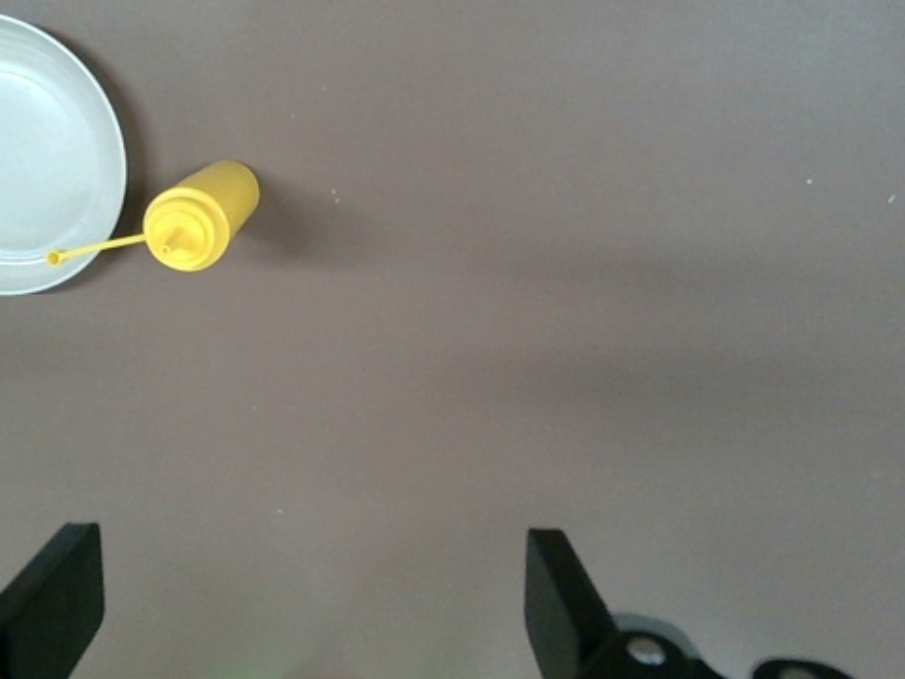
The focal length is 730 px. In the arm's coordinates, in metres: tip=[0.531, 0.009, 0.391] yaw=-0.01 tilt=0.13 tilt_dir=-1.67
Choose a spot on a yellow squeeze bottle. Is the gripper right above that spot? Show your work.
Yellow squeeze bottle: pixel (197, 218)
Where the gripper would land: (353, 234)
Offset right in the picture ≈ -0.080 m
Offset up in the picture ≈ 0.037 m
Picture right, in the arm's axes = (cos(yaw), sin(yaw)) = (cos(-0.01), sin(-0.01)) = (1.000, -0.010)
Picture up, in the arm's axes = (-sin(yaw), cos(yaw)) = (0.010, 1.000)
Move = offset right × picture right + offset up × picture up = -0.080 × (1.000, -0.010) + 0.037 × (0.010, 1.000) = (-0.080, 0.038) m
New position = tip + move = (0.531, 0.009) + (-0.080, 0.038) = (0.451, 0.047) m
Length of the move = √((-0.080)² + 0.038²) = 0.089 m
Lined up (within 0.02 m)? 0.089 ≥ 0.02, so no
